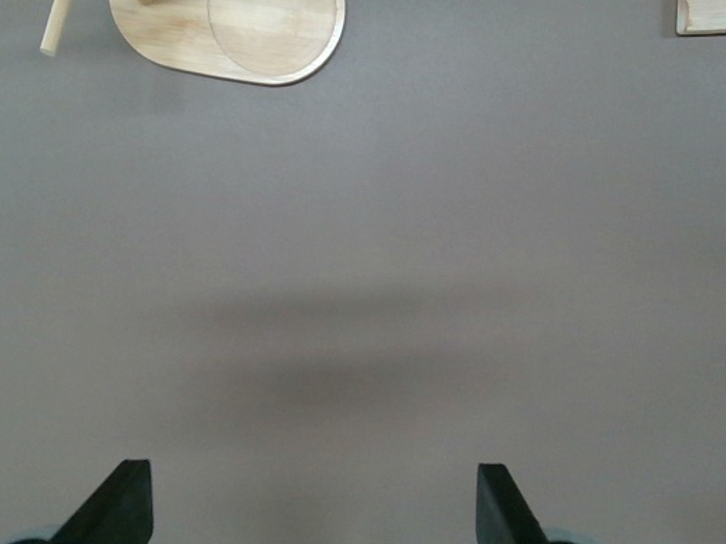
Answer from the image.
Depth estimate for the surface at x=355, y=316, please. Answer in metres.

Roughly 0.575 metres.

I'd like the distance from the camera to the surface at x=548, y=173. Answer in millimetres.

About 552 millimetres.

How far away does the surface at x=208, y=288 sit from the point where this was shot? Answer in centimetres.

It's 56.5 centimetres away.

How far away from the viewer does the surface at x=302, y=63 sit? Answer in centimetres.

It's 51.9 centimetres away.

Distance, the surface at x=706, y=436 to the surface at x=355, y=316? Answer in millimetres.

Around 411 millimetres.

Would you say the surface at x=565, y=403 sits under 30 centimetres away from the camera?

no

